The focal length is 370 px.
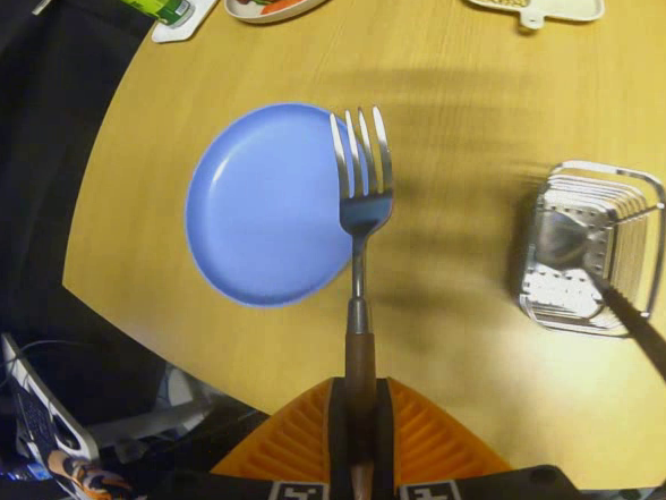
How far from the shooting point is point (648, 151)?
206mm

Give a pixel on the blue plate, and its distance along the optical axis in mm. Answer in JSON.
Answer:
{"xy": [259, 209], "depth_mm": 348}

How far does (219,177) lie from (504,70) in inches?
11.93

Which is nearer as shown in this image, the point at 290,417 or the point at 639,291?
the point at 290,417

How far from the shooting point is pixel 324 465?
3.20 inches

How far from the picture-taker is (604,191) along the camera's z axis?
192 mm

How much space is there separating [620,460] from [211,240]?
0.453 m

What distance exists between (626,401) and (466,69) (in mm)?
355

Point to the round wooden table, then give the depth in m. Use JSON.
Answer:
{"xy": [469, 101], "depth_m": 0.280}

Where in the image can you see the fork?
(363,180)

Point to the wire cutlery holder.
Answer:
(594,243)

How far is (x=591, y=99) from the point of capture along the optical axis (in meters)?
0.232

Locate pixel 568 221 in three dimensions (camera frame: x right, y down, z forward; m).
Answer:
(0.168, -0.023, 0.228)

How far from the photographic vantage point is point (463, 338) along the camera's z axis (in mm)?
264

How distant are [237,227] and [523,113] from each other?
288 mm

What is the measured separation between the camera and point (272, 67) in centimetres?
37.7

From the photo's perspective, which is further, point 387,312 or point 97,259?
point 97,259

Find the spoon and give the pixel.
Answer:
(616,294)

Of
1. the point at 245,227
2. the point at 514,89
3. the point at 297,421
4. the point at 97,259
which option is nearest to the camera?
the point at 297,421

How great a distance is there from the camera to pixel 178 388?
46.68 inches

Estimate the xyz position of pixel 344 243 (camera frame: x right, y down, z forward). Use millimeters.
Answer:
(10, -6, 304)

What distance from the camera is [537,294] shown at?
238 millimetres
